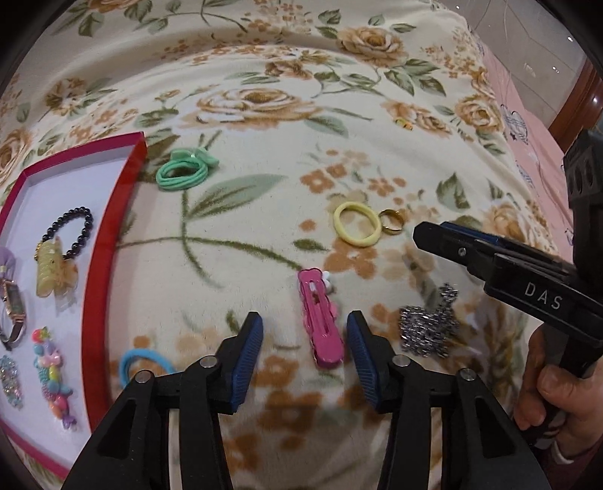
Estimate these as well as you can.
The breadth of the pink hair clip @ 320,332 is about 19 mm.
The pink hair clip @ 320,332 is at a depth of 117 mm.
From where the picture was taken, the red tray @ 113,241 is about 123 mm away.
